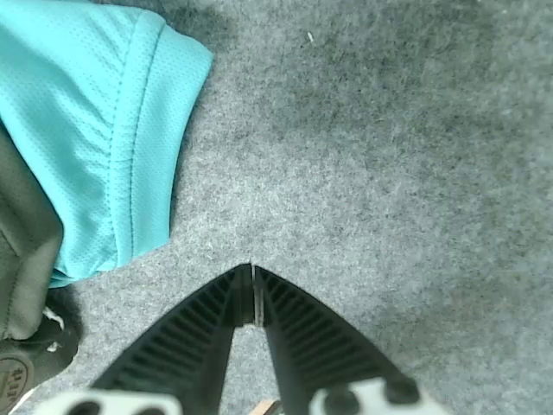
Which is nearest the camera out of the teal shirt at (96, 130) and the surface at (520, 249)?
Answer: the teal shirt at (96, 130)
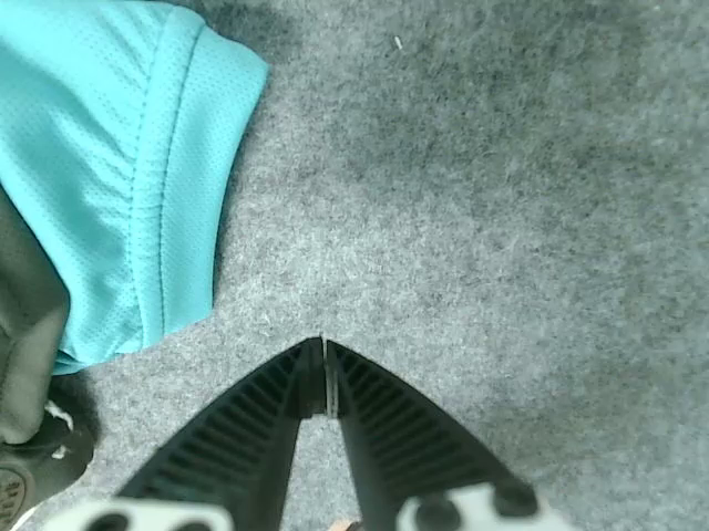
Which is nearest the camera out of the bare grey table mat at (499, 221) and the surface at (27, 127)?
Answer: the surface at (27, 127)
